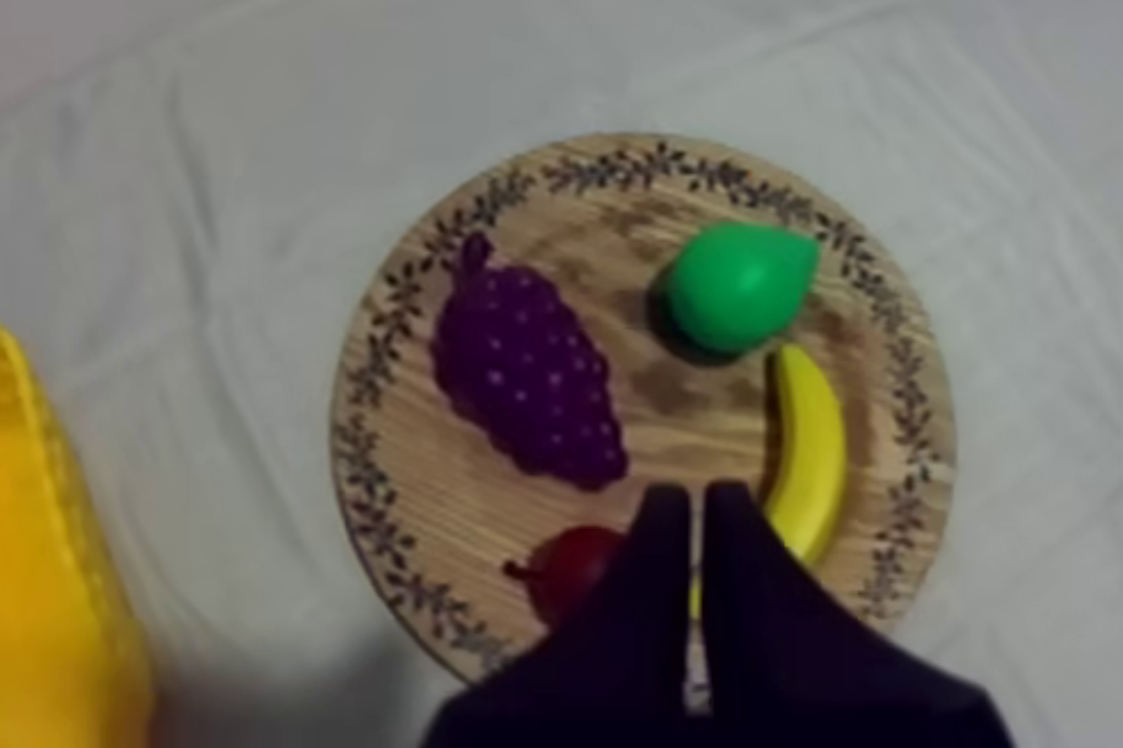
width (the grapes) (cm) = 7.1
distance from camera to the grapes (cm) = 40.4
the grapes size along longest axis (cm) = 11.8
